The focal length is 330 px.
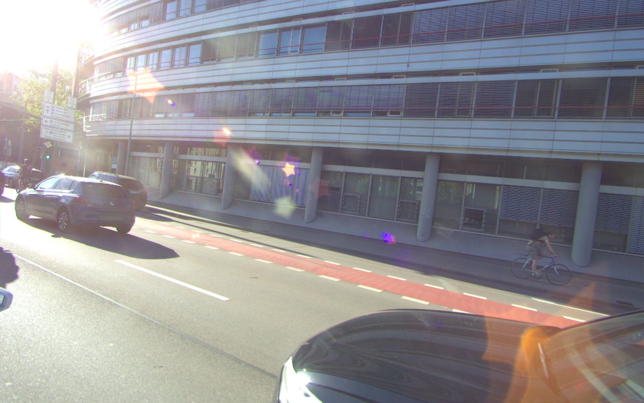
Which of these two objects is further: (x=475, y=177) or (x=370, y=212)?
(x=370, y=212)

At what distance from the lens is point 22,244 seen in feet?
22.0

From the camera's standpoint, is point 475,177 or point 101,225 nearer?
point 101,225

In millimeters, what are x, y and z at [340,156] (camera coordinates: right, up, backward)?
(934, 2816, -17952)

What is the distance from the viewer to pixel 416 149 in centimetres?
1510

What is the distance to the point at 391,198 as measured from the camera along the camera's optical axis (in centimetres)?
1675

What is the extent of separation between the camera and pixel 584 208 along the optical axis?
12.8m

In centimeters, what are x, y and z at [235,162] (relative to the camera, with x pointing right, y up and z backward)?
(-544, 288, -2046)

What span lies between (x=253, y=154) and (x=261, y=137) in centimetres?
212

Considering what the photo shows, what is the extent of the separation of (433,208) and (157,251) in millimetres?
11948

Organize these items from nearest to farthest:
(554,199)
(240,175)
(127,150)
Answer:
(554,199) < (240,175) < (127,150)

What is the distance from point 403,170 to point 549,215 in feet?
21.1

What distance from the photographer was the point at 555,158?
12.9 m

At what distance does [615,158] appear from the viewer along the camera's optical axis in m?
12.2

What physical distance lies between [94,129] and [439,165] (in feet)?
91.4

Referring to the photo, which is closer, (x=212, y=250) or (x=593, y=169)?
(x=212, y=250)

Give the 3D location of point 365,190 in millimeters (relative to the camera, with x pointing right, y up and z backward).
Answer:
(2213, 1027, -17611)

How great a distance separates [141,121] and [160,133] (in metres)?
2.45

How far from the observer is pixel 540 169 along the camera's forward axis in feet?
46.4

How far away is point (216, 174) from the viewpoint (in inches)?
850

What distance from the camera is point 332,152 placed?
59.4ft

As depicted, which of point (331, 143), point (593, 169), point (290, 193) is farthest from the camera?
point (290, 193)

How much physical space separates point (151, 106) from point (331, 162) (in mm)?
14522
